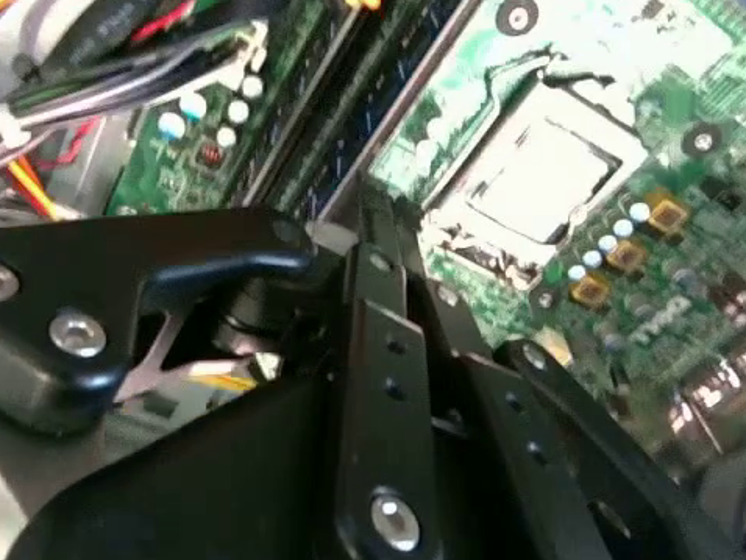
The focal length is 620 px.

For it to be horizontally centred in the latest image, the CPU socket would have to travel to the left.
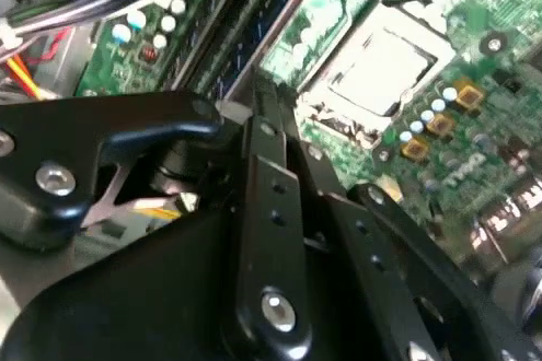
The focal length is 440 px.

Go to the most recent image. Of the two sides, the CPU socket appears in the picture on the right.
